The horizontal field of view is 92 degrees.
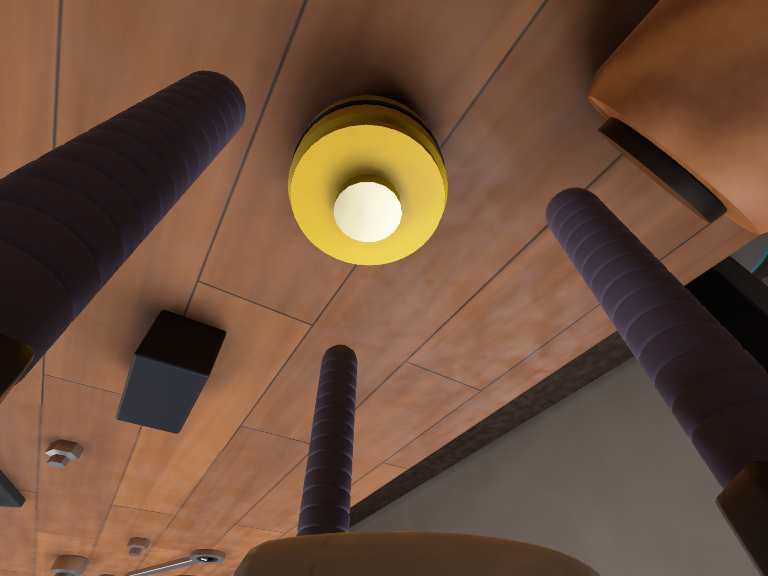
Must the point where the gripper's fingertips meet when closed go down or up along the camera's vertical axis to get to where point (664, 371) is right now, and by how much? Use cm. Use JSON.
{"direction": "down", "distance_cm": 3.5}

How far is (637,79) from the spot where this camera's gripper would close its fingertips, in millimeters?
119

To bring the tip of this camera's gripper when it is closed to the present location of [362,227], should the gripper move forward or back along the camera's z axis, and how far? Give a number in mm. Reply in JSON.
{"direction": "forward", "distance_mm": 61}

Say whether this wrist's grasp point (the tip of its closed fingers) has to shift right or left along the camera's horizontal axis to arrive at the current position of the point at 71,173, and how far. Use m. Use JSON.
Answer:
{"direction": "left", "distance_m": 0.040}

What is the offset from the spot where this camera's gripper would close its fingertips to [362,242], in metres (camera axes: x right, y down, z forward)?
(-0.011, -0.008, 0.080)

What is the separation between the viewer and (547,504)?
1690 mm

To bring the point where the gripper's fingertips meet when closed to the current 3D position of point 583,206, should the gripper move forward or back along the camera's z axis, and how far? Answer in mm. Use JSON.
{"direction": "back", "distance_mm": 28}

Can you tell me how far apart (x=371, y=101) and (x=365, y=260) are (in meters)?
0.088

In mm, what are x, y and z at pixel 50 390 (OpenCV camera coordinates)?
(-351, 108, 389)

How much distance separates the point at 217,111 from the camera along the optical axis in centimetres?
8.6

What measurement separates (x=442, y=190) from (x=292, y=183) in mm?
80

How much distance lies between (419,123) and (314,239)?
8.7 cm

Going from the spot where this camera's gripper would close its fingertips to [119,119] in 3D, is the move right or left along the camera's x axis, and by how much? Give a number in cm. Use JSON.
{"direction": "left", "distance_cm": 4.4}

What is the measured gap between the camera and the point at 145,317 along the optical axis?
32.0 centimetres

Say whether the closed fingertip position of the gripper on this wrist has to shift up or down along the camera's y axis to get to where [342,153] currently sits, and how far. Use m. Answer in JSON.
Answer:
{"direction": "up", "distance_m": 0.048}

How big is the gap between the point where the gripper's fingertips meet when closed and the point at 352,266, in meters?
0.150

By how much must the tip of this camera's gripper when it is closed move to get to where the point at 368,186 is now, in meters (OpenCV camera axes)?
(-0.006, -0.032, 0.046)

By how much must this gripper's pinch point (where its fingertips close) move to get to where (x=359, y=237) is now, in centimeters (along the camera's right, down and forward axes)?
(-1.2, -0.9, 6.6)

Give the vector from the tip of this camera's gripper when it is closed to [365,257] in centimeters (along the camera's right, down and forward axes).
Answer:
(-1.0, 0.0, 8.7)

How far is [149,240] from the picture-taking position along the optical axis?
0.883 feet
